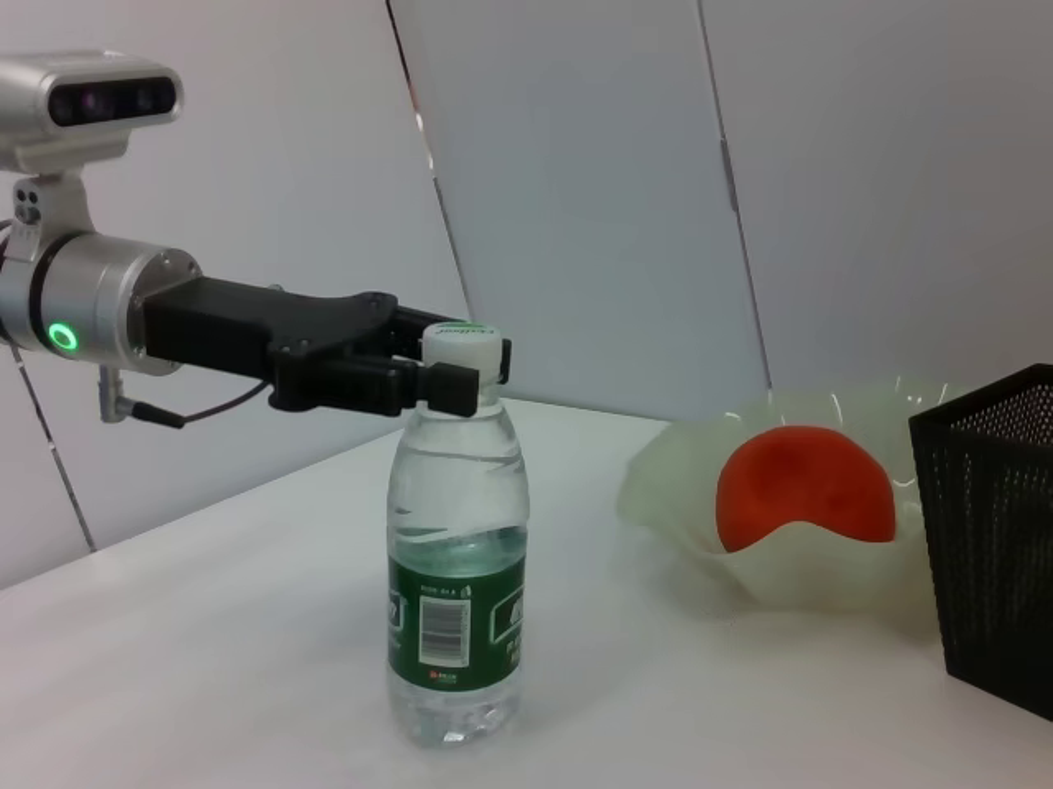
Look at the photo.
(1) Quick check: width of the bottle? Use cm.
Solution: roughly 5.6 centimetres
(2) How far does the camera sit from the bottle? Use cm.
Solution: roughly 39.5 centimetres
(3) Please tell me how long the bottle is. Use cm.
Solution: roughly 18.3 centimetres
